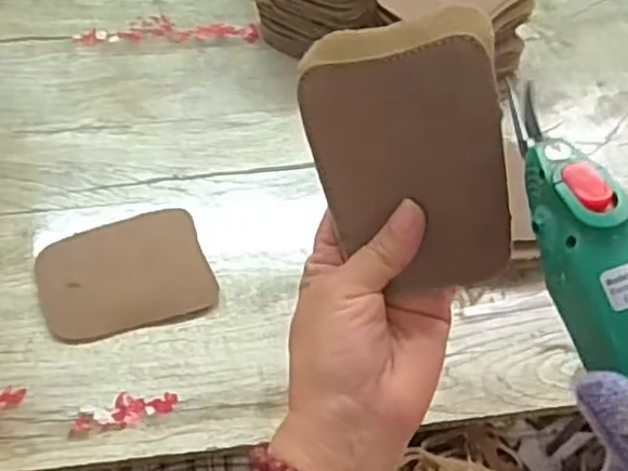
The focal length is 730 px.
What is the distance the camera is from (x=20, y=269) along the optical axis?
0.512m

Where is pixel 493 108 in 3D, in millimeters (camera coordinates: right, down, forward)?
(76, -54, 310)

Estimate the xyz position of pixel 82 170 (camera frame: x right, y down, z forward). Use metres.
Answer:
(-0.180, -0.051, 0.565)

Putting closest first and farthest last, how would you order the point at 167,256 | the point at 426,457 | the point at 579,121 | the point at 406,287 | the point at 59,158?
the point at 406,287
the point at 426,457
the point at 167,256
the point at 59,158
the point at 579,121

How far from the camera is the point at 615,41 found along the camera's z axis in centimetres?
70.2

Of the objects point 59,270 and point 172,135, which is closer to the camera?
point 59,270

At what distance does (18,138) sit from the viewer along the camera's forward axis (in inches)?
22.85

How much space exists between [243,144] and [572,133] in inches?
11.25

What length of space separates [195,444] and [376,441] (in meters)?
0.174

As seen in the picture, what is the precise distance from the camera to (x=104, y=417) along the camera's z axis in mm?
460

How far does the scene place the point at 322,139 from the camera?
1.116 ft

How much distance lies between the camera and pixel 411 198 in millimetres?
337

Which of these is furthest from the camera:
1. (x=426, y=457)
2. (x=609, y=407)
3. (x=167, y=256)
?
(x=167, y=256)

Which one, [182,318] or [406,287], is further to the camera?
[182,318]

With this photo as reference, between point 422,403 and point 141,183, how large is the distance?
31.7 cm

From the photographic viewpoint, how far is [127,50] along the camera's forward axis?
0.641 metres

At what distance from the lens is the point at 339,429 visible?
1.032ft

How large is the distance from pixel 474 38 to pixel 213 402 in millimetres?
286

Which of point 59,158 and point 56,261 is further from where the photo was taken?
point 59,158

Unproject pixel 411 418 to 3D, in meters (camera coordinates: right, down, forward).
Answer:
(0.045, 0.084, 0.330)

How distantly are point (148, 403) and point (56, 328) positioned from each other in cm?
8.3

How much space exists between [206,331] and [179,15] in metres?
0.321

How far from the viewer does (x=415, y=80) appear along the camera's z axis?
317 millimetres
